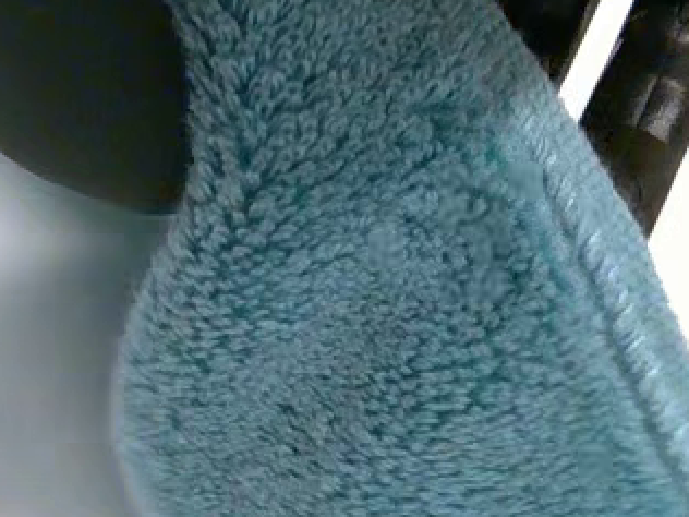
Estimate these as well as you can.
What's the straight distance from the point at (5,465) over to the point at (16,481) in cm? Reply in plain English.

The straight-line distance between the point at (5,465) and the point at (16,481) is 0.5 cm.

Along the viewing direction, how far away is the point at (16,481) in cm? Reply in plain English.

The point at (16,481) is at a depth of 23.9 cm.

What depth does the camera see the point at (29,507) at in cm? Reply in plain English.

The depth of the point at (29,507) is 23.8 cm.

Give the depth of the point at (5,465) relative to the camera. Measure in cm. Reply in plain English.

From the lens, the point at (5,465) is about 23.8 cm away.

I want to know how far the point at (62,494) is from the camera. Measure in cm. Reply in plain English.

The distance between the lens and the point at (62,494) is 24.4 cm.

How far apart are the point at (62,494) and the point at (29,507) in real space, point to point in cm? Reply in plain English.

The vector from the point at (62,494) to the point at (29,507) has a length of 1.0 cm.

